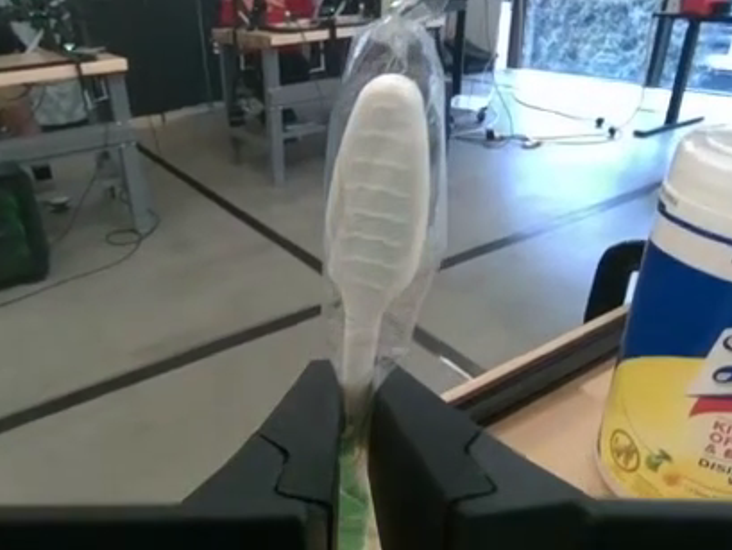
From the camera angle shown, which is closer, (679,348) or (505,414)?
(679,348)

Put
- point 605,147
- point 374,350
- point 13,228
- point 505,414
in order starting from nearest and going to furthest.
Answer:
1. point 374,350
2. point 505,414
3. point 13,228
4. point 605,147

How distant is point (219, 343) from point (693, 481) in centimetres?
188.7

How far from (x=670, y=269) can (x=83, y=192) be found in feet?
11.433

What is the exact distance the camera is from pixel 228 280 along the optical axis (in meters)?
2.495

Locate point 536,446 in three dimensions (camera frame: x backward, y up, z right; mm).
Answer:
(-407, -117, 114)

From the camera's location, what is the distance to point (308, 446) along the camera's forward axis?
0.069 meters

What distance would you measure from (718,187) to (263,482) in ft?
0.908

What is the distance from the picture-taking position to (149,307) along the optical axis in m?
2.279

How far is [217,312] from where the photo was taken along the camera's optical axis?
2.259 meters

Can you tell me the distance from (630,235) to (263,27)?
7.605ft

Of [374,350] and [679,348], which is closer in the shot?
[374,350]

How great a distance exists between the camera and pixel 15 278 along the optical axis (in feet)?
7.938

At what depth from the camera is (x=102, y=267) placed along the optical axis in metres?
2.591

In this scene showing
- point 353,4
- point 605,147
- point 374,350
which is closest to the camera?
point 374,350

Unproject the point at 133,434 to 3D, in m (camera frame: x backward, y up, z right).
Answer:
(-1.628, -0.469, -0.684)

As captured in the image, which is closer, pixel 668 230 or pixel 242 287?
pixel 668 230

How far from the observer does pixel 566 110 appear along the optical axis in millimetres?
4911

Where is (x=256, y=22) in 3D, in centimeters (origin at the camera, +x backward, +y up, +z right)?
(-344.4, 152.0, -66.4)

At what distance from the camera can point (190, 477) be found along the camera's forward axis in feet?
4.888

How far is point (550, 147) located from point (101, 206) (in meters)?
3.052

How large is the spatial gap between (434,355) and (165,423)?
0.915m

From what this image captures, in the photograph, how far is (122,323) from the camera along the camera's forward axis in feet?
7.098
